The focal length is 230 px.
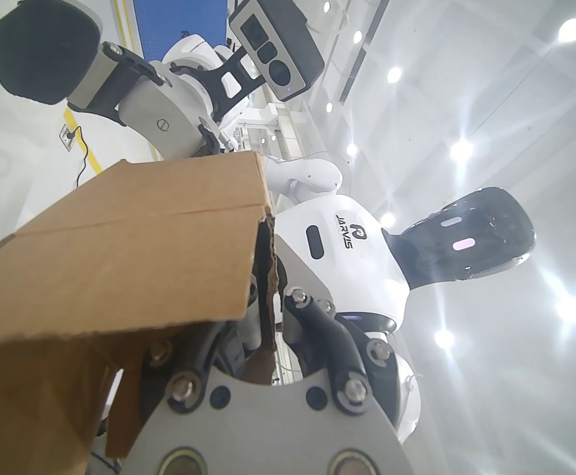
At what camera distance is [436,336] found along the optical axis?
3552 mm

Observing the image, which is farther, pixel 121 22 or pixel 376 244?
pixel 121 22

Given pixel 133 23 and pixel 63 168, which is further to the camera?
pixel 133 23

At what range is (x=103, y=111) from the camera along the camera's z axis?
0.136m

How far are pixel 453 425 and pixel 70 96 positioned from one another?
199.69 inches

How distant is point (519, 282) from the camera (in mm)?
2620

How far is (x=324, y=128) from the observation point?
226.60 inches

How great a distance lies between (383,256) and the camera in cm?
42.1

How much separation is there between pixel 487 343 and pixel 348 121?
4703 mm

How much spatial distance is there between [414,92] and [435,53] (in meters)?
0.593

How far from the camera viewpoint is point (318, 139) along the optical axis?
5769 mm

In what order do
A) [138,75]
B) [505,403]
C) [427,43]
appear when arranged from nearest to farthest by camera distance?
[138,75] → [505,403] → [427,43]

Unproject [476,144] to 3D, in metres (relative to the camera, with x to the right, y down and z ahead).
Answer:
(2.708, -1.342, 3.283)

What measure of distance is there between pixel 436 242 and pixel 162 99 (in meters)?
0.523

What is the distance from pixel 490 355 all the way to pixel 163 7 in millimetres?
5518

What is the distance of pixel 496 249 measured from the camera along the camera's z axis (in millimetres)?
425

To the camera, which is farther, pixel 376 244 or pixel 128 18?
pixel 128 18

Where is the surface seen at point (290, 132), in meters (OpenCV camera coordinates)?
(0.079, -2.903, 6.268)

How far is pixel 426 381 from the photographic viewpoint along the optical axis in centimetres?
370.7

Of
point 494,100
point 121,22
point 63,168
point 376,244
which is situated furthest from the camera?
point 494,100

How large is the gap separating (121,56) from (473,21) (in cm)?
487.6

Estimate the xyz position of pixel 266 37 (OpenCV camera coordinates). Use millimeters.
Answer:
(-14, -132, 143)

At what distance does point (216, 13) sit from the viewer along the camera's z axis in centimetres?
216.7
